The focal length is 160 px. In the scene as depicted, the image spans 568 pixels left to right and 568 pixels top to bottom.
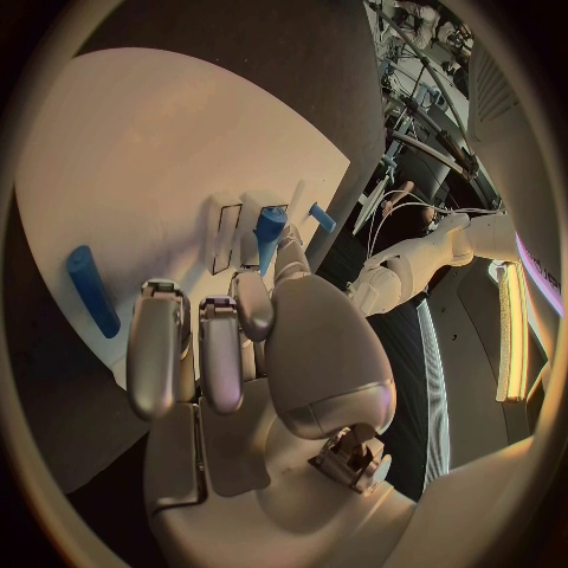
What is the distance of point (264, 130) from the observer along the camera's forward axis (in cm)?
9.8

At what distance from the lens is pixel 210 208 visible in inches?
4.14

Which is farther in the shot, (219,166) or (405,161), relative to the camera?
(405,161)

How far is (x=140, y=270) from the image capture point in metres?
0.08

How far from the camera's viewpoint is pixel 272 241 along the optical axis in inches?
5.42

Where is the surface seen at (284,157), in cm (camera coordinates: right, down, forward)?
(0.4, -9.4, 13.3)

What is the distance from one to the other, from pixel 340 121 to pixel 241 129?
0.520 feet

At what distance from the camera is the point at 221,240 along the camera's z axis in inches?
4.74

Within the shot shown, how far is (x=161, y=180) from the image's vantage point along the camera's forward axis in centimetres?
6.6

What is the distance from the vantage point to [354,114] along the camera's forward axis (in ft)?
0.56

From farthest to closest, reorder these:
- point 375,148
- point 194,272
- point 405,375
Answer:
point 405,375 → point 375,148 → point 194,272

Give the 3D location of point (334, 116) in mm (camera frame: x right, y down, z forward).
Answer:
(67, -164, 148)

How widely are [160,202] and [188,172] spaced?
2.2 cm

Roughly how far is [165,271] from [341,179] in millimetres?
328

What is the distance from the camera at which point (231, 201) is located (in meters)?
0.10

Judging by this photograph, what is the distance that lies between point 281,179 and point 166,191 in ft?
0.36

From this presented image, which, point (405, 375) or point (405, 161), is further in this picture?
point (405, 375)

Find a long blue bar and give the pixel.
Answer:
[94, 290]
